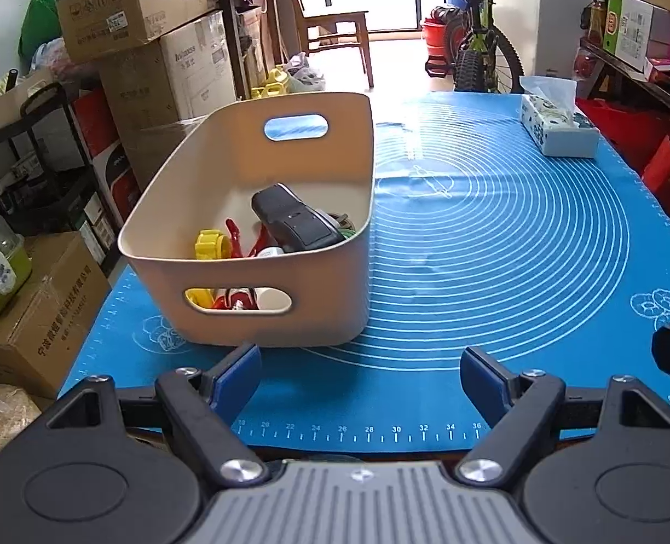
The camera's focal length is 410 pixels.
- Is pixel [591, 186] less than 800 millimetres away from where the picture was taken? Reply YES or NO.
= YES.
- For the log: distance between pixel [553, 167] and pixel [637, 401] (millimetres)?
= 527
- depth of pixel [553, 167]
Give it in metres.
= 0.507
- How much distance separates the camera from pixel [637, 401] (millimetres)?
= 72
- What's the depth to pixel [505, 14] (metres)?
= 1.554
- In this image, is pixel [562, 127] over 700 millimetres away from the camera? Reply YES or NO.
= NO.
